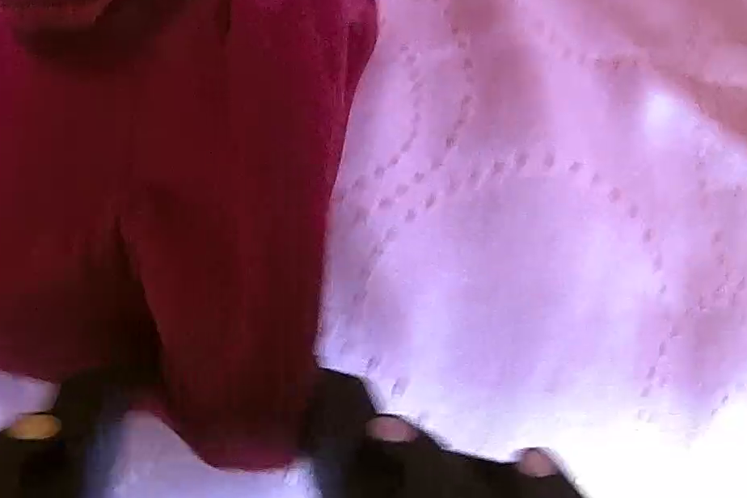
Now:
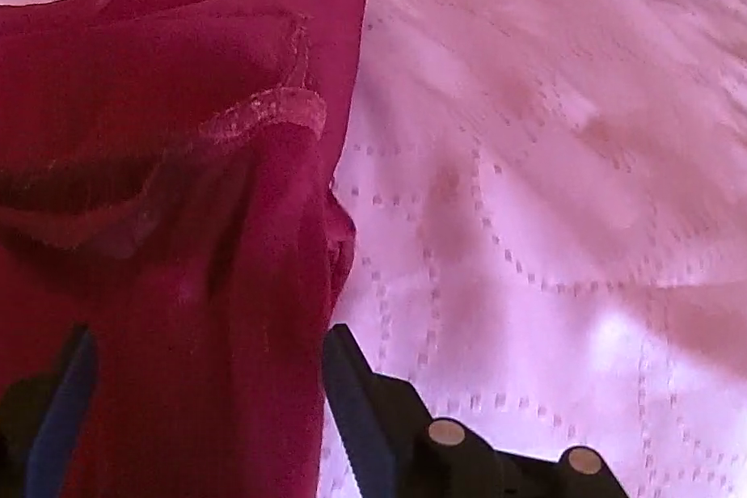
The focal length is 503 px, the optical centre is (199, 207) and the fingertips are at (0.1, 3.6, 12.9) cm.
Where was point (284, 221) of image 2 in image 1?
out of view
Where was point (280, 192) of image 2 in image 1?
out of view
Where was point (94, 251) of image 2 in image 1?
[112, 26]
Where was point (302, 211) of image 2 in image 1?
out of view
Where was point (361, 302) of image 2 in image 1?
[391, 71]
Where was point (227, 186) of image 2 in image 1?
out of view
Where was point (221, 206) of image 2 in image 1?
out of view
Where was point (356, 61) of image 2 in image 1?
out of view
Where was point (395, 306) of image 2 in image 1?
[427, 73]
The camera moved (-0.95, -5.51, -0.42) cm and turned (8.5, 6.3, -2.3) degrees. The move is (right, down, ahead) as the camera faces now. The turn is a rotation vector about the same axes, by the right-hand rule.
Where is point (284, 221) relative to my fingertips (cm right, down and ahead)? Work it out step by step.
Same point in image 1: out of view, so can't triangulate
Estimated depth: about 16.2 cm
Right of the camera = (x - centre x) * depth / focal length = (284 - 199) * 16.2 / 503 = 2.7 cm
Down from the camera = (y - centre y) * depth / focal length = (221 - 207) * 16.2 / 503 = 0.5 cm
From the fingertips = (right, down, depth) - fingertips = (2.7, 0.5, 16.2) - (0.1, 3.6, 12.9) = (2.6, -3.1, 3.3) cm
Would the fingertips close on that exact spot? no
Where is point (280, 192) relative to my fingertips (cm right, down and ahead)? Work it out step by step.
Same point in image 1: out of view, so can't triangulate
Estimated depth: about 16.6 cm
Right of the camera = (x - centre x) * depth / focal length = (280 - 199) * 16.6 / 503 = 2.7 cm
Down from the camera = (y - centre y) * depth / focal length = (192 - 207) * 16.6 / 503 = -0.5 cm
From the fingertips = (right, down, depth) - fingertips = (2.7, -0.5, 16.6) - (0.1, 3.6, 12.9) = (2.6, -4.1, 3.7) cm
Would the fingertips close on that exact spot? no
